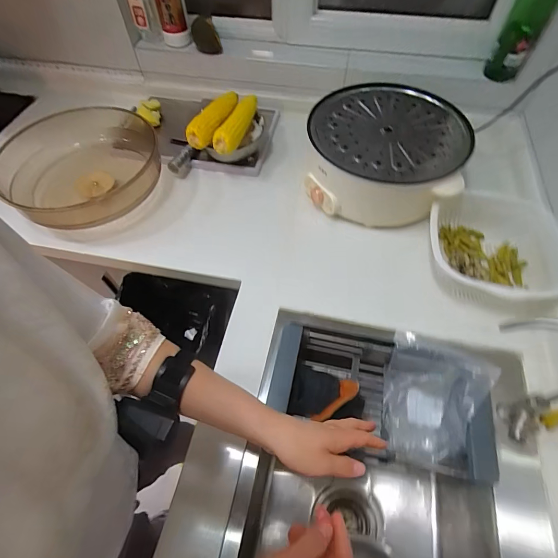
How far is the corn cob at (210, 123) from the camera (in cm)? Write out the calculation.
Endpoints: (229, 91), (192, 148)
Physical span ≈ 15.5 cm
Span in pixels = sqrt((229 - 192)^2 + (148 - 91)^2) = 68 px
Focal length ≈ 330 px
Depth = focal length * physical span / span in pixels = 330 * 15.5 / 68 = 75.2 cm
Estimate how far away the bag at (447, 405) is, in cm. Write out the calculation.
Endpoints: (448, 345), (408, 461)
Physical span ≈ 21.8 cm
Span in pixels = sqrt((448 - 408)^2 + (461 - 345)^2) = 123 px
Depth = focal length * physical span / span in pixels = 330 * 21.8 / 123 = 58.5 cm
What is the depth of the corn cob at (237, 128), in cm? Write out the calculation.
Endpoints: (256, 97), (217, 153)
Physical span ≈ 15.6 cm
Span in pixels = sqrt((256 - 217)^2 + (153 - 97)^2) = 68 px
Depth = focal length * physical span / span in pixels = 330 * 15.6 / 68 = 75.7 cm
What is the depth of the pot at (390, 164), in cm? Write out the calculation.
Endpoints: (308, 141), (475, 141)
Physical span ≈ 37.6 cm
Span in pixels = 475 - 308 = 167 px
Depth = focal length * physical span / span in pixels = 330 * 37.6 / 167 = 74.3 cm
